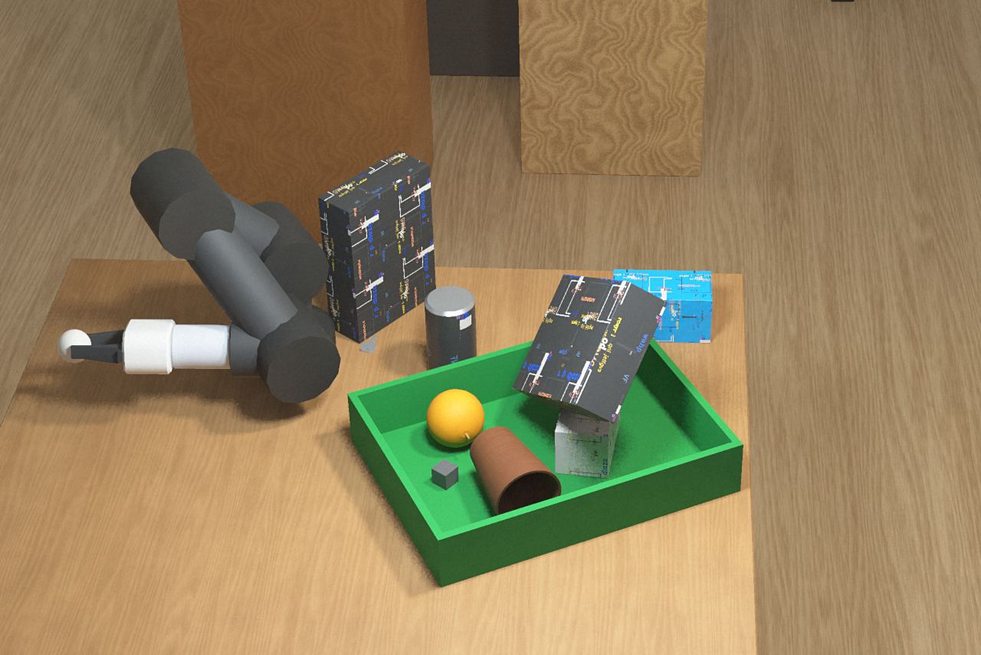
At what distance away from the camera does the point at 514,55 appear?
4582 millimetres

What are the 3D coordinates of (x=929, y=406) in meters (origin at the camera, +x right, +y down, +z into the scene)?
(0.786, 0.141, 3.629)

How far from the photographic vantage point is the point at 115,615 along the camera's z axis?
2350mm

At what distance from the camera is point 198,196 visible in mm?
2490

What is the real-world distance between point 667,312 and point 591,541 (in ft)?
1.35

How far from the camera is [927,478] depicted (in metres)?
3.47

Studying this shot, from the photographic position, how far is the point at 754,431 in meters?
3.58

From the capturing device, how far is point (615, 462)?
254.2cm

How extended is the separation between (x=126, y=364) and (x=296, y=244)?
264 mm

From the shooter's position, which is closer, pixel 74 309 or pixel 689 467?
pixel 689 467

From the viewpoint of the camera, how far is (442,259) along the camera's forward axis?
4.04 m

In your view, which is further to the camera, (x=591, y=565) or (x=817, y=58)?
(x=817, y=58)

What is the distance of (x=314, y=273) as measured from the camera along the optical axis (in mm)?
2636

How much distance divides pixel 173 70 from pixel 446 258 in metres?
1.02

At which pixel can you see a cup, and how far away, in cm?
[511, 471], 240.8 cm

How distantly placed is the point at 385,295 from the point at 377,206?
146 mm

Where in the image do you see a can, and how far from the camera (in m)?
(450,326), 2.614 m

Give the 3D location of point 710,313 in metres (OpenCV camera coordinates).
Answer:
(0.294, -0.019, 2.709)
